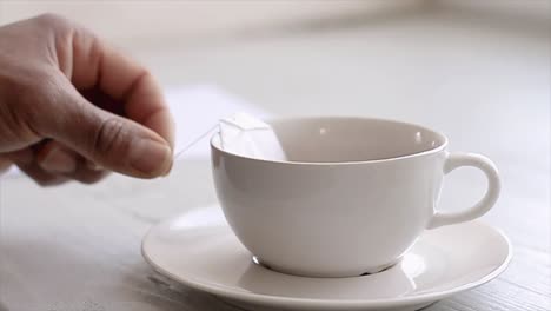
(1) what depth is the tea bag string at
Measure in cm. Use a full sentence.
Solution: Looking through the camera, the tea bag string is about 72.7 centimeters away.
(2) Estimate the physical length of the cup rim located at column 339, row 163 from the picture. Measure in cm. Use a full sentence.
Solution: In real life, the cup rim located at column 339, row 163 is about 9.6 centimeters long.
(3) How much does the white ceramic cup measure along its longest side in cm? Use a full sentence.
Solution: The true length of the white ceramic cup, not its pixel size, is 11.2 centimeters.
